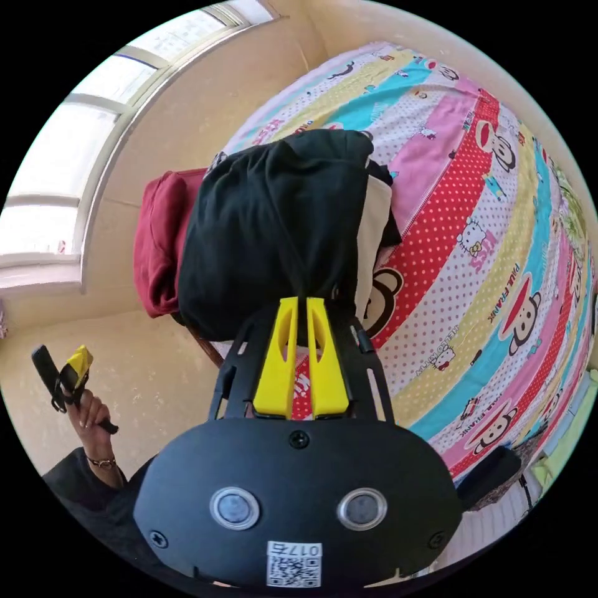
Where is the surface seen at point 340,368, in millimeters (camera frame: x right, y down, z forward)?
(19, 28, 72)

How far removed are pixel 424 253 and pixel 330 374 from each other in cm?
26.8

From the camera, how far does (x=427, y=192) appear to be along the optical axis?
20.5 centimetres

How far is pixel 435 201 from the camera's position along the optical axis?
0.666 ft

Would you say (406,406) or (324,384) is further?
(406,406)

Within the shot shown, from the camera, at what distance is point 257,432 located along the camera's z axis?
0.046m

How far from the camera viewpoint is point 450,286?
21.6 cm

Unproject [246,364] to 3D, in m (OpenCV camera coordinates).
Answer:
(-0.023, 0.027, 0.074)

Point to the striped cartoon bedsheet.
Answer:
(498,280)

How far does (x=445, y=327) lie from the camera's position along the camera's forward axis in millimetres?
226

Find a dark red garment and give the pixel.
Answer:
[162,243]

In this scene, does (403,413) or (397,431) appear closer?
(397,431)

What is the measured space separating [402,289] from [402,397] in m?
0.195

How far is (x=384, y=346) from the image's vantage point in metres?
0.268

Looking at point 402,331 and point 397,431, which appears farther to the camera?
point 402,331

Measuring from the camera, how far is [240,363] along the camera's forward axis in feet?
0.245

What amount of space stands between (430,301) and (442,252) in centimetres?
8.1

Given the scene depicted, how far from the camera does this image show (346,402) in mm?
60

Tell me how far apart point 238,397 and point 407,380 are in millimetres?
308
